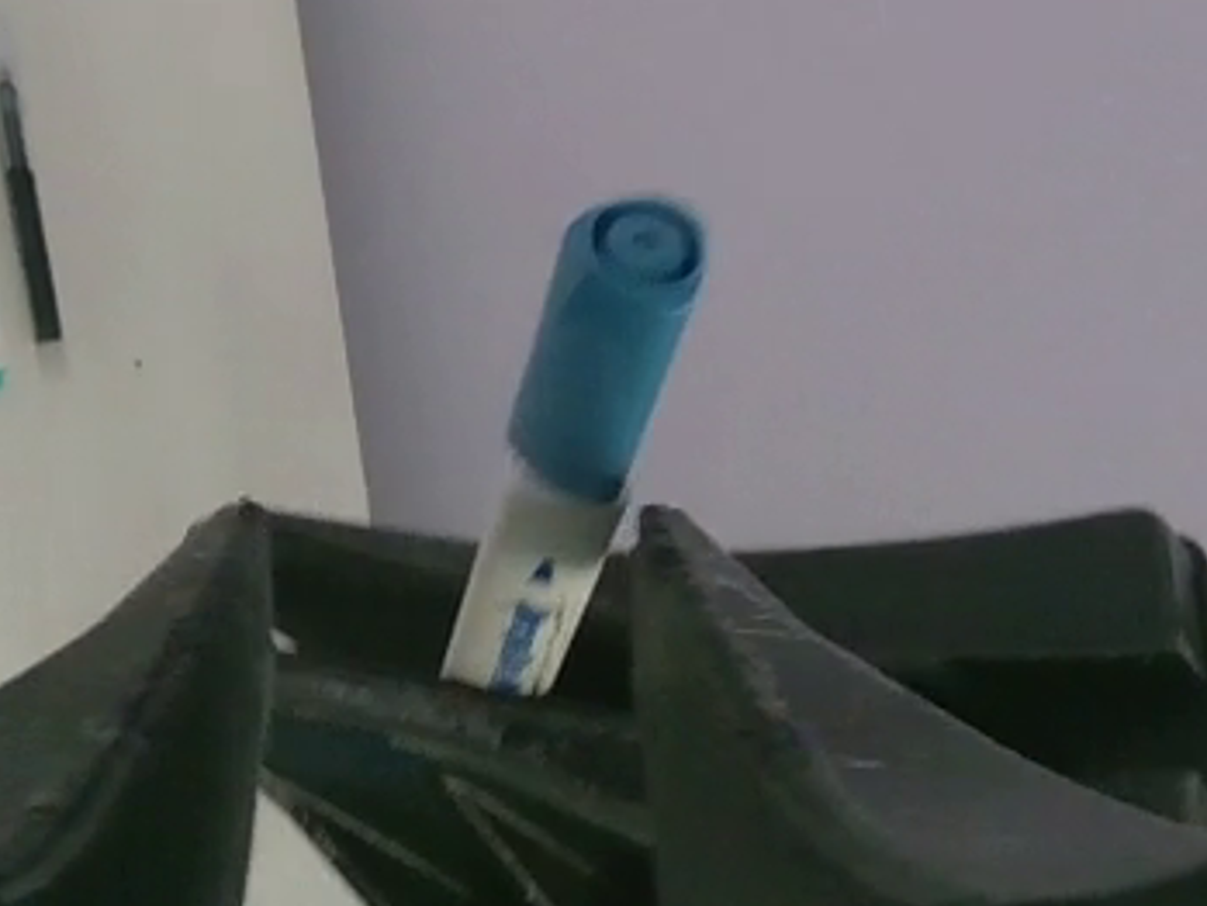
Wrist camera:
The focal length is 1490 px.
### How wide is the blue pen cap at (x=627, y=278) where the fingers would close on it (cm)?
1.1 cm or so.

